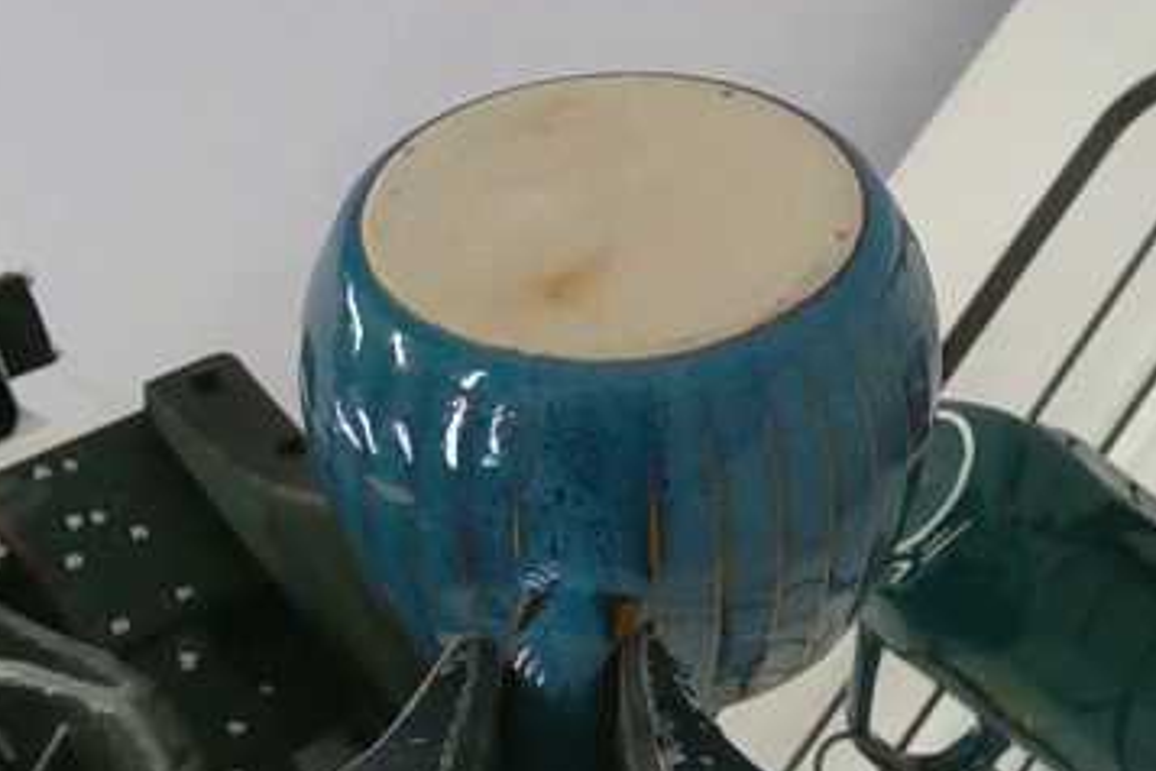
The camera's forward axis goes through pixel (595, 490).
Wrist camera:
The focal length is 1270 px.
Query: Output the position of the dark-blue cup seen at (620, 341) relative to the camera: x, y, z in centimeters, axes x right, y down, z forward.
Result: [0.3, -1.7, 14.4]
Query: Please state where the teal mug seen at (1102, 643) is relative to the camera as three numbers (x, y, z) in centimeters, using axes x right, y down, z forward.
Result: [13.4, 4.0, 33.5]
